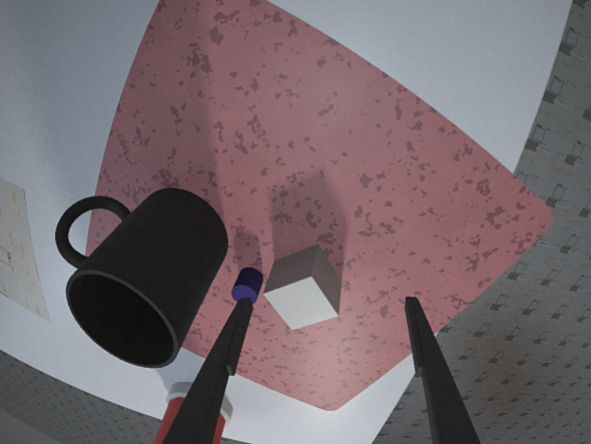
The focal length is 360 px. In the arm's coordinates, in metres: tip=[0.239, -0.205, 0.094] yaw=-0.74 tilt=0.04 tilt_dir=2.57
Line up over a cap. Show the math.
Cap: pixel (247, 284)
Where the gripper would land: (342, 183)
Offset right in the image ≈ -0.075 m
Offset up in the image ≈ -0.075 m
Image right, in the arm's axes = (cos(yaw), sin(yaw)) = (cos(-0.74), sin(-0.74)) = (0.738, -0.674)
Image up, in the arm's axes = (-sin(yaw), cos(yaw)) = (0.674, 0.738)
Move = offset right × image right + offset up × image up = -0.075 × (0.738, -0.674) + (-0.075) × (0.674, 0.738) = (-0.106, -0.005) m
New position = tip + move = (0.239, -0.205) + (-0.106, -0.005) = (0.133, -0.210) m
Length of the move = √((-0.106)² + (-0.005)²) = 0.106 m
Lined up already (within 0.02 m)? 0.106 ≥ 0.02, so no
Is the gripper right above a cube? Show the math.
Cube: pixel (304, 288)
Where the gripper would land: (342, 183)
Offset right in the image ≈ -0.026 m
Offset up in the image ≈ -0.060 m
Image right, in the arm's axes = (cos(yaw), sin(yaw)) = (cos(-0.74), sin(-0.74)) = (0.738, -0.674)
Image up, in the arm's axes = (-sin(yaw), cos(yaw)) = (0.674, 0.738)
Move = offset right × image right + offset up × image up = -0.026 × (0.738, -0.674) + (-0.060) × (0.674, 0.738) = (-0.060, -0.027) m
New position = tip + move = (0.239, -0.205) + (-0.060, -0.027) = (0.179, -0.232) m
Length of the move = √((-0.060)² + (-0.027)²) = 0.066 m
Lined up (within 0.02 m)? 0.066 ≥ 0.02, so no
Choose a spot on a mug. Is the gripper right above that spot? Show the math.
Mug: pixel (150, 263)
Where the gripper would land: (342, 183)
Offset right in the image ≈ -0.108 m
Offset up in the image ≈ -0.011 m
Image right, in the arm's axes = (cos(yaw), sin(yaw)) = (cos(-0.74), sin(-0.74)) = (0.738, -0.674)
Image up, in the arm's axes = (-sin(yaw), cos(yaw)) = (0.674, 0.738)
Move = offset right × image right + offset up × image up = -0.108 × (0.738, -0.674) + (-0.011) × (0.674, 0.738) = (-0.087, 0.065) m
New position = tip + move = (0.239, -0.205) + (-0.087, 0.065) = (0.152, -0.140) m
Length of the move = √((-0.087)² + 0.065²) = 0.109 m
Lined up (within 0.02 m)? 0.109 ≥ 0.02, so no
